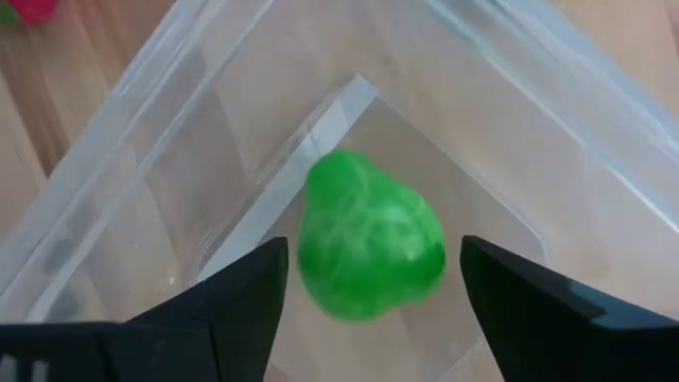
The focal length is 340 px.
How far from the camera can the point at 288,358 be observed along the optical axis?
0.160 m

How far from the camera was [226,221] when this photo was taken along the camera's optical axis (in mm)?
154

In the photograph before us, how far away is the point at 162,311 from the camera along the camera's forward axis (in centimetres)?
6.1

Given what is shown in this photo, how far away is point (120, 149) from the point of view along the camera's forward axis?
153 millimetres

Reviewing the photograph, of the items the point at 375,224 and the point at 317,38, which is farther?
the point at 317,38

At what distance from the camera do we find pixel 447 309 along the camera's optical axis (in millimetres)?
153

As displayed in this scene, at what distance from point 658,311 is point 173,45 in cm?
23.9

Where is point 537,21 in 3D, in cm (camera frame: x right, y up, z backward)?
(7.8, 6.9, -13.7)

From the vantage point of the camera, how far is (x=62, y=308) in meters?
0.164

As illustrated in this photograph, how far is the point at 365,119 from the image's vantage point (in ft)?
0.478

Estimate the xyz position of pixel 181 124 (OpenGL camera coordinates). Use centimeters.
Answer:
(-7.1, 3.0, -15.0)

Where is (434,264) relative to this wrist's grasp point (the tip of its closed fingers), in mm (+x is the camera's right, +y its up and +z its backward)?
(19, -5, -1)

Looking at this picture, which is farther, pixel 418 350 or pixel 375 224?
pixel 418 350

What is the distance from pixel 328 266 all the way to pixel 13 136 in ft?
0.529

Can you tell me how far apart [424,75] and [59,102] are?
0.530 ft

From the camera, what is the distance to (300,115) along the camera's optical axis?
0.147 meters

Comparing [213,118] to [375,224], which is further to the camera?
[213,118]

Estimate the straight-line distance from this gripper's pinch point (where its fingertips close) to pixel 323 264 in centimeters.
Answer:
1.8

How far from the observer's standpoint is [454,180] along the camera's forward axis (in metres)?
0.146

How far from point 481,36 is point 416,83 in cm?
3.2

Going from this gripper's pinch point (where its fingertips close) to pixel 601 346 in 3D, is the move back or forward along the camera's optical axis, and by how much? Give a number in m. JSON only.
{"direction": "back", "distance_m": 0.054}

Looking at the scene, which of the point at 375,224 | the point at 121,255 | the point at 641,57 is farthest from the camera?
the point at 121,255

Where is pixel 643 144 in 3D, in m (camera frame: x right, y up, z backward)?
(0.124, 0.020, -0.140)

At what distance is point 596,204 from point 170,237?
0.187 m

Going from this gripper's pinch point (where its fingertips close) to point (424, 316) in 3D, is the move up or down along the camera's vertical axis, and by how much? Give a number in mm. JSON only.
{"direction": "down", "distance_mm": 37}

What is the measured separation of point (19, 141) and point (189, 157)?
8.0 cm

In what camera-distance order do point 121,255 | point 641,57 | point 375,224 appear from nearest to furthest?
point 375,224 < point 641,57 < point 121,255
